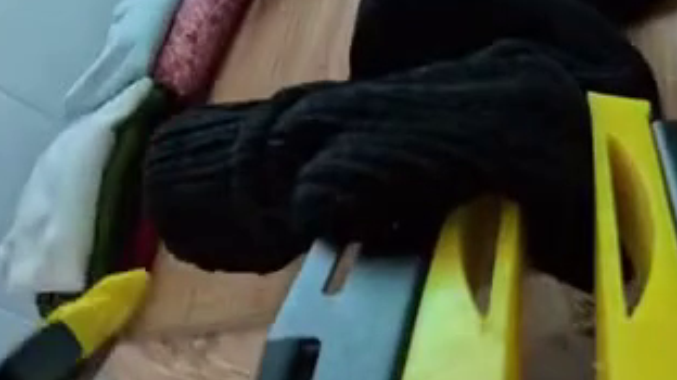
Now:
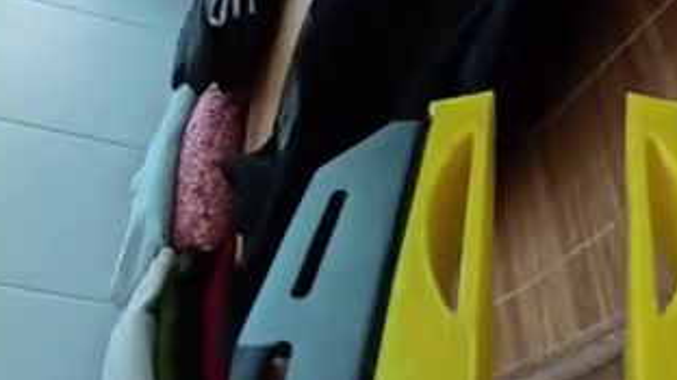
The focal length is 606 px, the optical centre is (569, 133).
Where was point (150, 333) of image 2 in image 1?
[107, 149]
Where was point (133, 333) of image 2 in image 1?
[88, 144]
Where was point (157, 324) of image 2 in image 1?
[116, 143]
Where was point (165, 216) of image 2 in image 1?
[154, 48]
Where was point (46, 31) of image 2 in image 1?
out of view
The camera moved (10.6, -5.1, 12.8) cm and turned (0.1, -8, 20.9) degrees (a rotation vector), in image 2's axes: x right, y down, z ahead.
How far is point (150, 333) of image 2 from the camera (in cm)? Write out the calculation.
In image 1: (107, 149)
Lens distortion: too large to triangulate
Depth ≈ 91.2 cm
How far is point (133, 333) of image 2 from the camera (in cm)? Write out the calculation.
In image 1: (88, 144)
Lens distortion: too large to triangulate
Depth ≈ 91.6 cm
